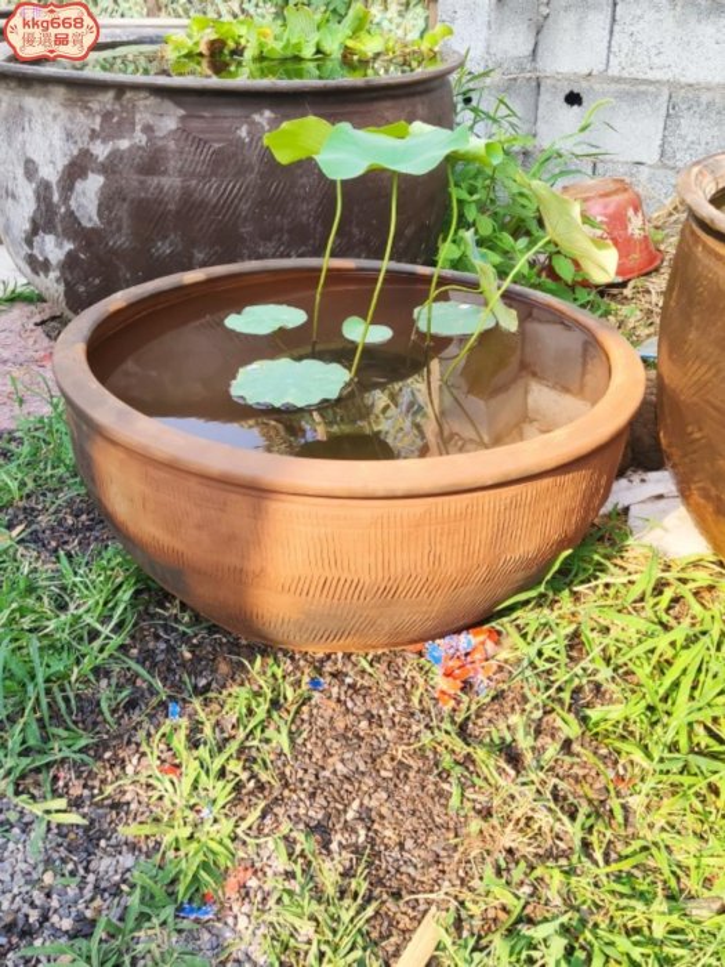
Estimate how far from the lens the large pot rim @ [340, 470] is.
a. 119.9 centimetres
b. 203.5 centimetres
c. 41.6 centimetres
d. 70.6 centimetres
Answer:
b. 203.5 centimetres
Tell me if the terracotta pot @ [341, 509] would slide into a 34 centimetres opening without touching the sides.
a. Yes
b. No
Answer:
b. No
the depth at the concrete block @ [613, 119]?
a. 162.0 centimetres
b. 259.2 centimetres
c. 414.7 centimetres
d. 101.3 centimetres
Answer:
c. 414.7 centimetres
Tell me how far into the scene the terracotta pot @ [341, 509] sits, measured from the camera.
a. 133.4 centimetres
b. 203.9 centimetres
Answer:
b. 203.9 centimetres
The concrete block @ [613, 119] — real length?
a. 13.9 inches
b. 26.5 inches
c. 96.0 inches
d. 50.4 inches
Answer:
a. 13.9 inches
